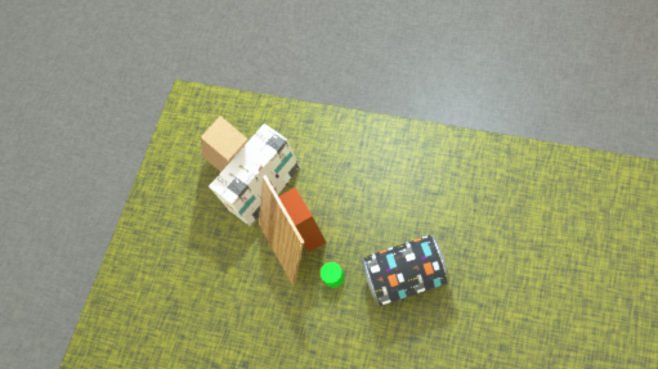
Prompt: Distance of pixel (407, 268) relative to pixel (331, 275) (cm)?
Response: 12.2

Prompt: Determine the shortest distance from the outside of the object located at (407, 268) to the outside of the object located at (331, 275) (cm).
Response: 3.2

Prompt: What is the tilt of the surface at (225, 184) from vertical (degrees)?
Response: 90

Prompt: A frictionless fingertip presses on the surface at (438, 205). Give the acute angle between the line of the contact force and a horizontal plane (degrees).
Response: 90

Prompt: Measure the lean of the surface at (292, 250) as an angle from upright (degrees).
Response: 20

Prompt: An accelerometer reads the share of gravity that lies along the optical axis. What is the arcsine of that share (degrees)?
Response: 64

